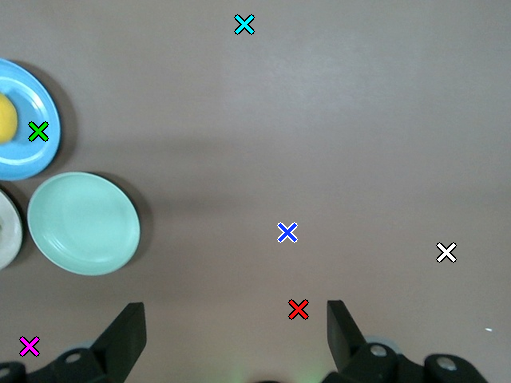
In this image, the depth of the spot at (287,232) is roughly 59.1 cm.
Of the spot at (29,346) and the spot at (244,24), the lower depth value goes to the spot at (244,24).
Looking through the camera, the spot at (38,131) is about 51.9 cm away.
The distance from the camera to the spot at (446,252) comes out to 61.1 cm.
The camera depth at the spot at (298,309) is 63.9 cm.
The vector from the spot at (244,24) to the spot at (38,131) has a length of 39.0 cm.
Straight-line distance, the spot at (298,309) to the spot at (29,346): 57.2 cm.
